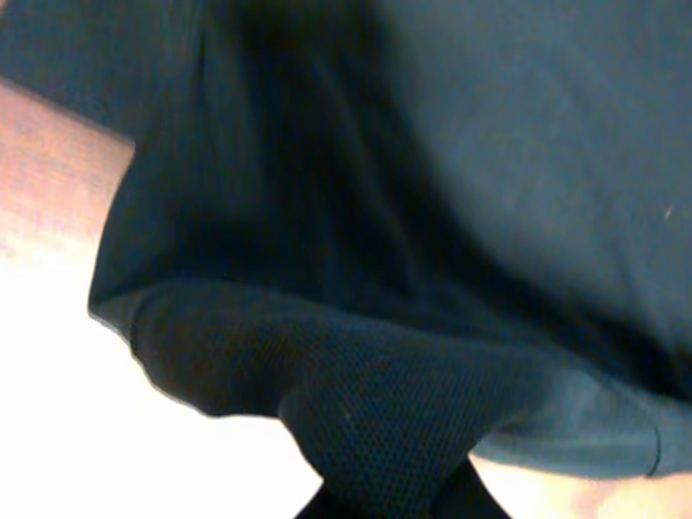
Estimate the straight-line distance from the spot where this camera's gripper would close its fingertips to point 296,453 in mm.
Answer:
125

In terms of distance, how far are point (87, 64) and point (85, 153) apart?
3.3 cm

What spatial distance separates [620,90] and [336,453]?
0.930 ft

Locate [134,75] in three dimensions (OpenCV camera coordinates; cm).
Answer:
(-8.0, -7.0, 18.7)

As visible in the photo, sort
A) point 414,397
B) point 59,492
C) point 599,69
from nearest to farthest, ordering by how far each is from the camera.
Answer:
point 414,397 < point 59,492 < point 599,69

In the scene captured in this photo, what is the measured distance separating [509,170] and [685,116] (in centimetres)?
14.5

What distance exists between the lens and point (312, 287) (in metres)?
0.208

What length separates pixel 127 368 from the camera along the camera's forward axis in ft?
0.612

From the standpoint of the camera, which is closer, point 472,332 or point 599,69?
point 472,332

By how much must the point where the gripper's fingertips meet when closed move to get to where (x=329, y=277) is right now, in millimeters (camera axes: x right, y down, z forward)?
(-16, -26, 116)

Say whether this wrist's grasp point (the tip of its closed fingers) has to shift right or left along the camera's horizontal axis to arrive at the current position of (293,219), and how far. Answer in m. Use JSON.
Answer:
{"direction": "left", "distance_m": 0.031}

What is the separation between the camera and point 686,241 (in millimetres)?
276

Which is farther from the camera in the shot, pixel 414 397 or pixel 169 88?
pixel 169 88

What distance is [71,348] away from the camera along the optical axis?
0.181 meters

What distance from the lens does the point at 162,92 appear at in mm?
189

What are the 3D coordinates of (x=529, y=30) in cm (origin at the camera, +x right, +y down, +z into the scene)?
(9.8, -12.2, 23.9)

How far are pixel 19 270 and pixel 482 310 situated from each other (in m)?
0.194

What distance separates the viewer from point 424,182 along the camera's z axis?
22.3 centimetres

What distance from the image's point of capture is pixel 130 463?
0.186 meters

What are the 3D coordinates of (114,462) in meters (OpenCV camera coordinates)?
(-0.086, 0.076, 0.185)

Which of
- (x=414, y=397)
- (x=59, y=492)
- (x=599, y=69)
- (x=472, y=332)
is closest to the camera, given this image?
(x=414, y=397)

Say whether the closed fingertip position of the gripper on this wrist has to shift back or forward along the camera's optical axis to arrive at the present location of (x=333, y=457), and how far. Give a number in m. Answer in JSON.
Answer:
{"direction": "back", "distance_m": 0.026}

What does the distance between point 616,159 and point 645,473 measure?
0.626 ft

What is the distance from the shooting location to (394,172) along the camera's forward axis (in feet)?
0.723

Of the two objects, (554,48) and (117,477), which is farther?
(554,48)

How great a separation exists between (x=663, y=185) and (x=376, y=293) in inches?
7.89

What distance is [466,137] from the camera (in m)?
0.228
